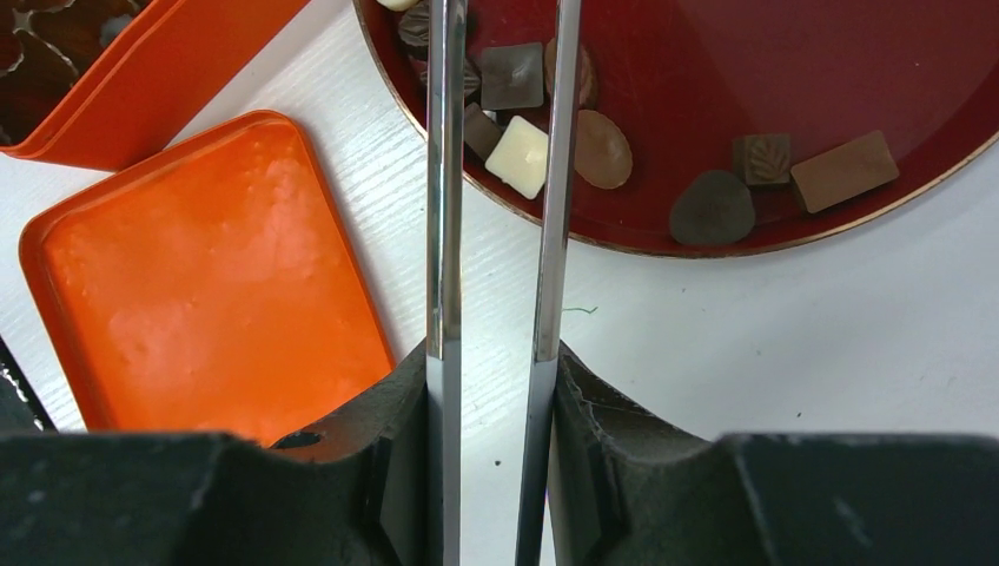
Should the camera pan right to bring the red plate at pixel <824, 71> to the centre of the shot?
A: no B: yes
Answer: B
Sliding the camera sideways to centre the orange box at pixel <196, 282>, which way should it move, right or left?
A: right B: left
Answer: B
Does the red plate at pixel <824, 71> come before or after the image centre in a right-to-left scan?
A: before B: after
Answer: A
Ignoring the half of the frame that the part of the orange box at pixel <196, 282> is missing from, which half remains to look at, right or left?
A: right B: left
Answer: B
